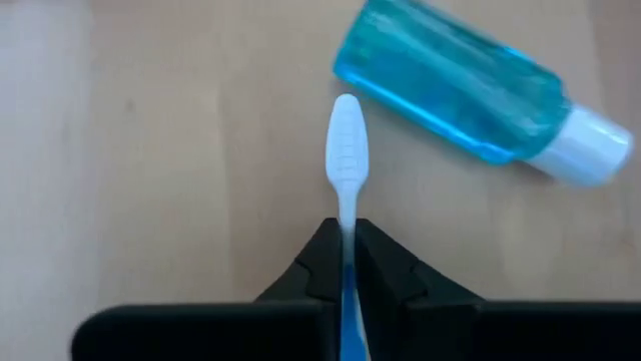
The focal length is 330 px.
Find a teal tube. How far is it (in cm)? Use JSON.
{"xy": [471, 95], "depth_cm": 10.0}
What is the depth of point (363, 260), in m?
0.09
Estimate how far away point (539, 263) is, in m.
0.11
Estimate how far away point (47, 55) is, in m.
0.12
